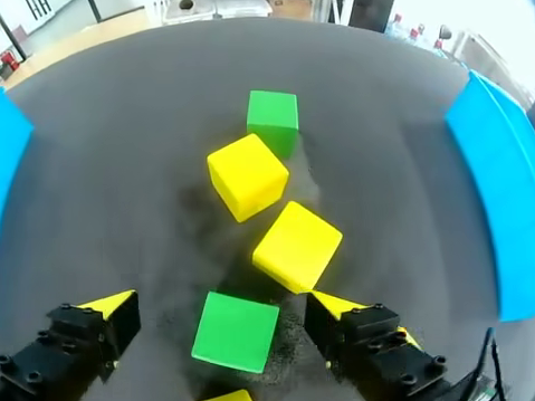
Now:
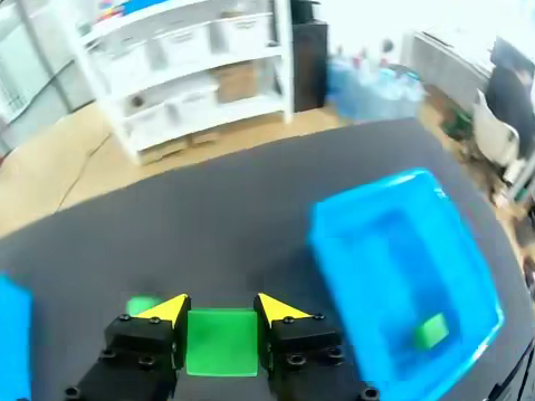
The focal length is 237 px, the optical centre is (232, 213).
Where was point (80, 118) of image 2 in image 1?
[108, 27]
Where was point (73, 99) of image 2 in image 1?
[104, 11]
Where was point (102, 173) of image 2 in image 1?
hidden
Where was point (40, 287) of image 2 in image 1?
[45, 119]
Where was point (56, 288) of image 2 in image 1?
[71, 112]
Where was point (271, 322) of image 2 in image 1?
on the gripper
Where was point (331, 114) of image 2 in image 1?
hidden
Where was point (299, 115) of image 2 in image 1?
hidden
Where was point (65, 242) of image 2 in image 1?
[102, 65]
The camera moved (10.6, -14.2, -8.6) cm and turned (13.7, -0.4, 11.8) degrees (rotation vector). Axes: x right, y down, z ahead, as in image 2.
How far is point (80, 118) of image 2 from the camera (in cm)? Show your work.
Match in image 1: (108, 27)
Lens distortion: too large to triangulate
Estimated depth ≈ 228.6 cm
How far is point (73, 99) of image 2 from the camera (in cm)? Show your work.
Match in image 1: (104, 11)
Lens distortion: too large to triangulate
Estimated depth ≈ 236.3 cm
